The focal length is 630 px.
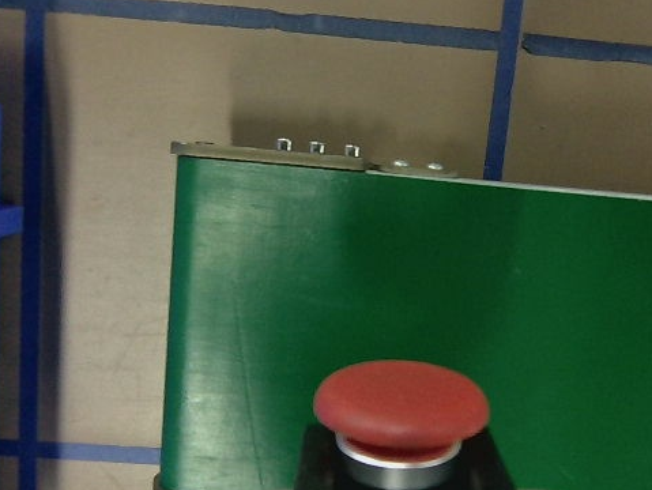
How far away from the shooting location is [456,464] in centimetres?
13.8

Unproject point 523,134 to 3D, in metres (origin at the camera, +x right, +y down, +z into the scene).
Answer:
(0.103, -0.058, 0.325)

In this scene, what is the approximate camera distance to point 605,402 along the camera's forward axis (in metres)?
0.28

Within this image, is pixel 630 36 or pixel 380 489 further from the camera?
pixel 630 36

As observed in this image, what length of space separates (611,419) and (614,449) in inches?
0.57

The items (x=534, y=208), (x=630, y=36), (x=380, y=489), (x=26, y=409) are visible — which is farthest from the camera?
(x=26, y=409)

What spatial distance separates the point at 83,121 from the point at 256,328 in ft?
0.49

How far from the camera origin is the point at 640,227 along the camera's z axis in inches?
10.38

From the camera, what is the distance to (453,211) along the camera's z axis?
0.26m

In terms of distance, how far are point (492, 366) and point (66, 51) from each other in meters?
0.26

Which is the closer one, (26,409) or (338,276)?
(338,276)

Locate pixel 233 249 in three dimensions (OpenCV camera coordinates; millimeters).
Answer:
(-39, 2, 269)

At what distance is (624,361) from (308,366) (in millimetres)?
139

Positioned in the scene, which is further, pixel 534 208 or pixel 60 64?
pixel 60 64

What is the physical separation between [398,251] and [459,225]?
0.092 ft

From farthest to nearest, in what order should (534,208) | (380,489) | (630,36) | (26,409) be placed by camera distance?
(26,409)
(630,36)
(534,208)
(380,489)

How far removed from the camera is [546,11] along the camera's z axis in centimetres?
31.5

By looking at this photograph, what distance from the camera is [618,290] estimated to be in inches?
10.58

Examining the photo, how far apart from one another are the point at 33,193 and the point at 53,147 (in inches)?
1.06

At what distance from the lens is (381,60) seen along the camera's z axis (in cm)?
32.1

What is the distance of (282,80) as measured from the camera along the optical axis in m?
0.32

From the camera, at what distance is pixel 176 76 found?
1.067 feet

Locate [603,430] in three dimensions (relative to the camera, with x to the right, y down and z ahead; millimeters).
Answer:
(125, 84, 279)
